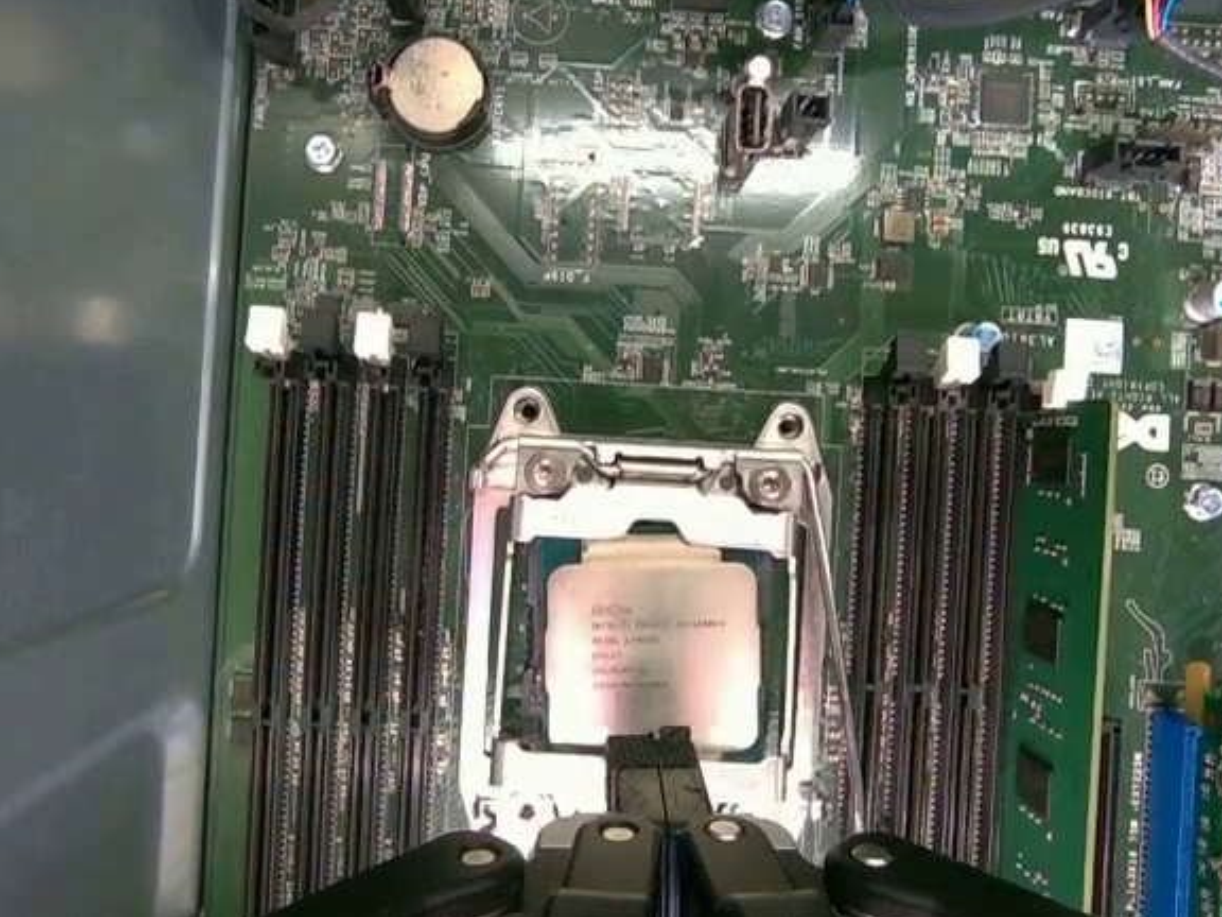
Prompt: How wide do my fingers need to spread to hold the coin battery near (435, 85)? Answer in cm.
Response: Maybe 2.2 centimeters.

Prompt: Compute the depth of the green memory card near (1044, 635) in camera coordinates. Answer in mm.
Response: The green memory card near (1044, 635) sits about 163 millimeters away.

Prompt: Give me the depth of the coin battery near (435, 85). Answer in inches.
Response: About 6.8 inches.

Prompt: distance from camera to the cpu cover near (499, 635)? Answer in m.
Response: Maybe 0.174 meters.

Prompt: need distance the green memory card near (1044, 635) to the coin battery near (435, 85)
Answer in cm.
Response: Around 16.4 centimeters, point to point.

